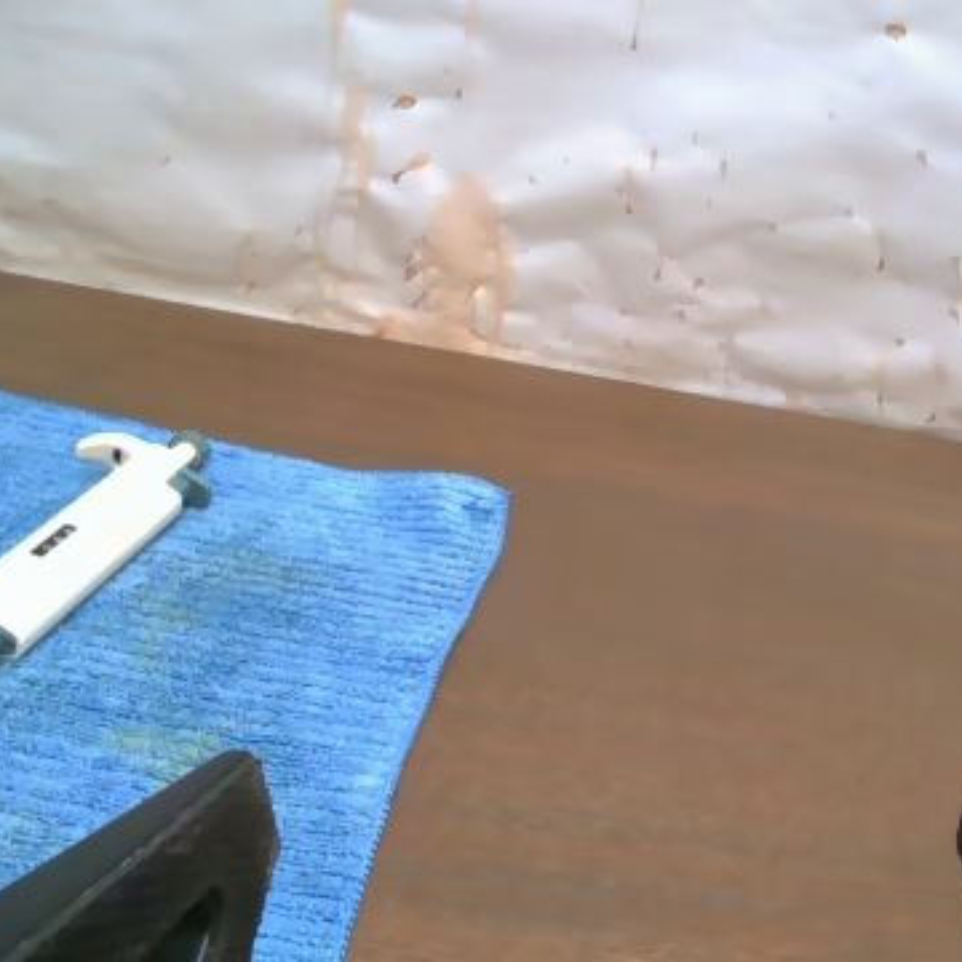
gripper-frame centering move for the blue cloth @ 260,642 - left 143 mm / down 130 mm
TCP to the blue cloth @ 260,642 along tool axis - 193 mm
